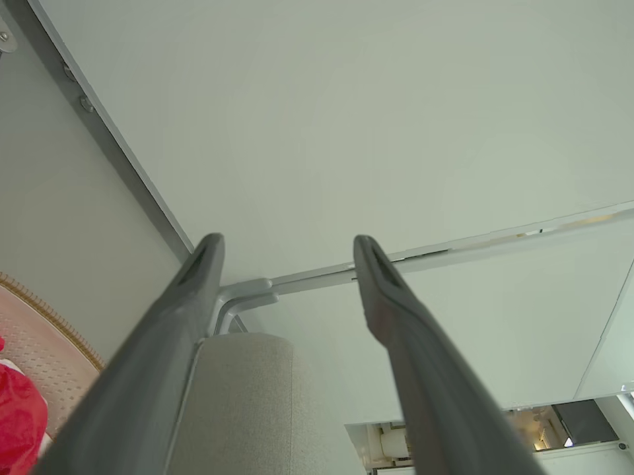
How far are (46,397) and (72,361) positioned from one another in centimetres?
7.8

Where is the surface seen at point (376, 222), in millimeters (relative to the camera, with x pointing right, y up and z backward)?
(146, 38, -830)

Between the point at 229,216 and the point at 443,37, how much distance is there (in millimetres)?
574

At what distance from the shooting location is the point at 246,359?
0.676m

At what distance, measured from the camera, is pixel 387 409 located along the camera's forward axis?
4.756 ft

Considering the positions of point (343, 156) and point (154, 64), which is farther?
point (343, 156)

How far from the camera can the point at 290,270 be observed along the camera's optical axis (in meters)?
0.919

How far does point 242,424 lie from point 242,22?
0.710m

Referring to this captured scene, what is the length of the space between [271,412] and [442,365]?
0.608 m

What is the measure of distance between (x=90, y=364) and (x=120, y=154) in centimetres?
53.2

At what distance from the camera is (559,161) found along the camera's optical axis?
2.442 ft

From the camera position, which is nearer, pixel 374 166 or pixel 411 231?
pixel 374 166

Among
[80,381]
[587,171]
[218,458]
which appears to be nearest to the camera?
[80,381]

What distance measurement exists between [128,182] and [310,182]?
450mm

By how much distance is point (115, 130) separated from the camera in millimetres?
637

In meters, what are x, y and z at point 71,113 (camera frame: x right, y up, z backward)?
(-0.515, 0.262, -0.613)

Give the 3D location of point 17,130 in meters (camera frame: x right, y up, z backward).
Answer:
(-0.516, 0.186, -0.487)

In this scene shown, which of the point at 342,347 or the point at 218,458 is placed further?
the point at 342,347

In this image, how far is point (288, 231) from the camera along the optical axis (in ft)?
2.730

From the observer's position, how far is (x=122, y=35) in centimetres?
53.0

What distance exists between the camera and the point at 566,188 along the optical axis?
31.12 inches

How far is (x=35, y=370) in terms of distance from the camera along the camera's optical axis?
1.311 feet

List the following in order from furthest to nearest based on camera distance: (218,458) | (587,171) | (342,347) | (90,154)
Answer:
(342,347) → (587,171) → (90,154) → (218,458)
